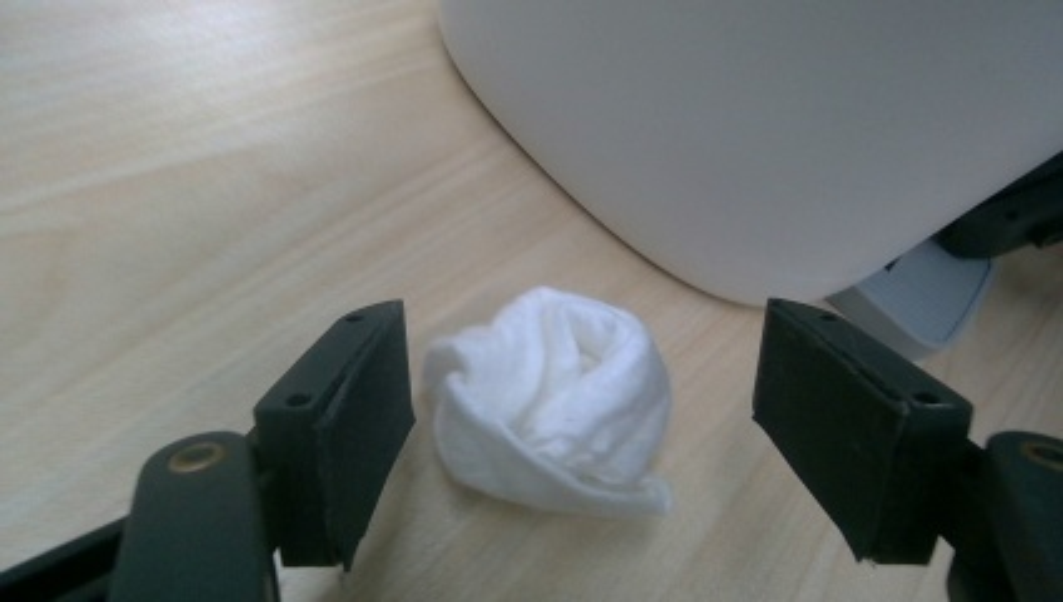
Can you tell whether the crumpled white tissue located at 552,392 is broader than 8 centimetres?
No

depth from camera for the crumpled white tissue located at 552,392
The depth is 9.6 centimetres.

